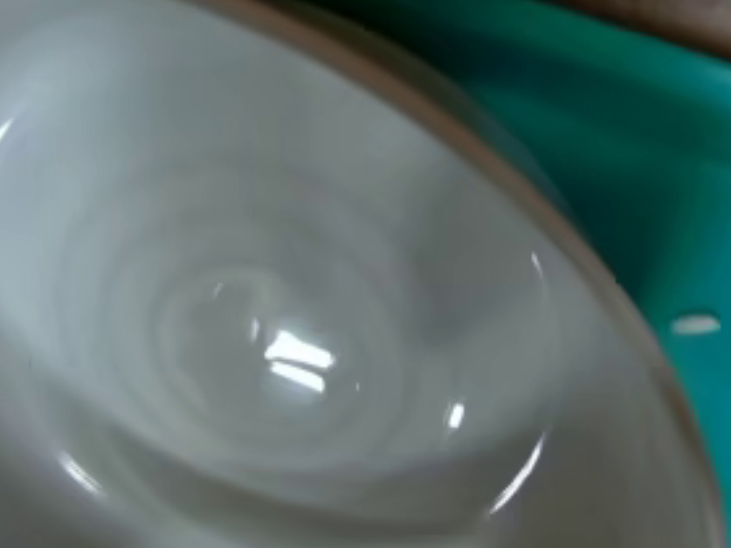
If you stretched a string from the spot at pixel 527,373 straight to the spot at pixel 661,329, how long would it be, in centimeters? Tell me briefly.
That's roughly 2.0 centimeters.
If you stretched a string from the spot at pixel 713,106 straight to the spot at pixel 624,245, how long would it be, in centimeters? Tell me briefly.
That's roughly 2.1 centimeters.
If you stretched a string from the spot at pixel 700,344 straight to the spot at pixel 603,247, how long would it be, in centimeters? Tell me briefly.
That's roughly 2.1 centimeters.
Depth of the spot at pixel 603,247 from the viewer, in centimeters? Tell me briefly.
It's roughly 11.0 centimeters from the lens.
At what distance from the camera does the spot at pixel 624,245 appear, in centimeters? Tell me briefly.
Maybe 10.9 centimeters.
